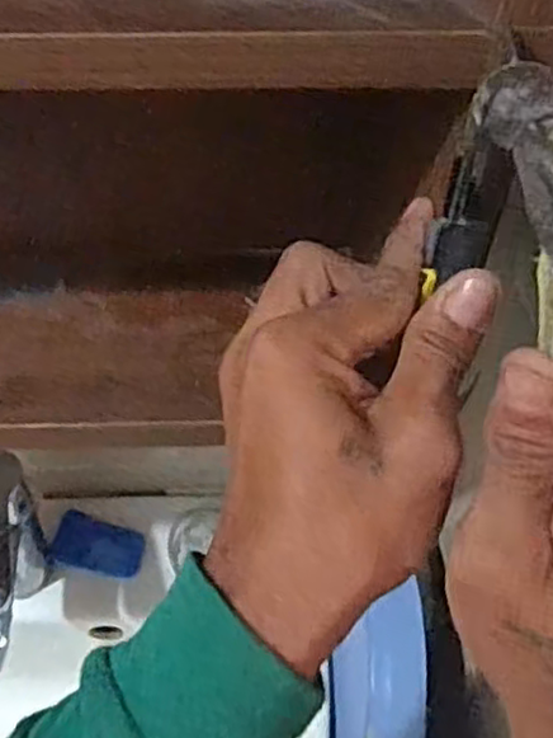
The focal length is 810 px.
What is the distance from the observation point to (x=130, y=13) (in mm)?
254

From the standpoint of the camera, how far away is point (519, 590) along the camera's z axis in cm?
26.0

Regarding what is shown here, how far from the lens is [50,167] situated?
45.6cm

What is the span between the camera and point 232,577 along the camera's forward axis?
0.923 feet

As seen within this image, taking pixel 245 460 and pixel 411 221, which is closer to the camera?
pixel 245 460

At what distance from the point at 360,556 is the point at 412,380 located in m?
0.061

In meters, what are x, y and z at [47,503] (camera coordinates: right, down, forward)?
(-0.190, 0.110, 0.683)

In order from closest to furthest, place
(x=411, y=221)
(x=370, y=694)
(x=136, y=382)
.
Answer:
(x=411, y=221), (x=136, y=382), (x=370, y=694)

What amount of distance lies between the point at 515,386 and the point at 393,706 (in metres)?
0.386

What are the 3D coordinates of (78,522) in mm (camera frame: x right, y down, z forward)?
(-167, 127, 696)

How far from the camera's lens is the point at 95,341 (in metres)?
0.436

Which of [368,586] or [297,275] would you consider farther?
[297,275]

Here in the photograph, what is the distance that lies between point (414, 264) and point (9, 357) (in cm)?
22.9

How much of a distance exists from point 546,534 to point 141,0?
213 millimetres

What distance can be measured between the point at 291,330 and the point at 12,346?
21.0 cm

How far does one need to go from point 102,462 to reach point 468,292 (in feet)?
1.504

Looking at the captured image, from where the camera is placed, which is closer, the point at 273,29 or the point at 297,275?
the point at 273,29

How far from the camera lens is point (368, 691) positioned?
59.9 centimetres

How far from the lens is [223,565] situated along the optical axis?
285mm

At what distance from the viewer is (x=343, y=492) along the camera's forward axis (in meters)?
0.268

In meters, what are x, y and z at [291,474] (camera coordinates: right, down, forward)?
(0.004, 0.033, 0.274)

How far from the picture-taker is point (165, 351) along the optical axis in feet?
1.410

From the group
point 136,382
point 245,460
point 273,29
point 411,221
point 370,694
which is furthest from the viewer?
point 370,694
